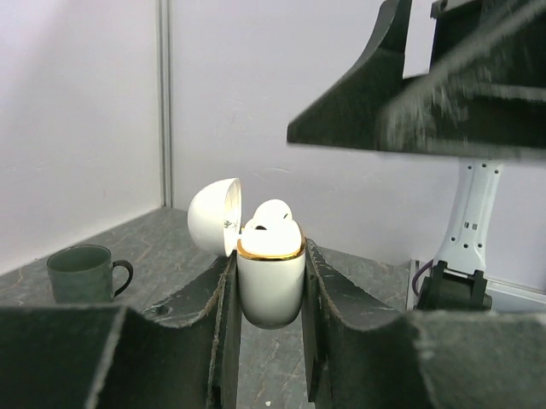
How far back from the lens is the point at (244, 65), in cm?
83.7 cm
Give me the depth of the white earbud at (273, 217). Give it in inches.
4.8 in
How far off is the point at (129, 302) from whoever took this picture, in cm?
57.3 cm
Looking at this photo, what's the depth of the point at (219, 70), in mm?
867 mm
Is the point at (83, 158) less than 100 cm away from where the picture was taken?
yes
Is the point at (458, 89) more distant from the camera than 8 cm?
yes
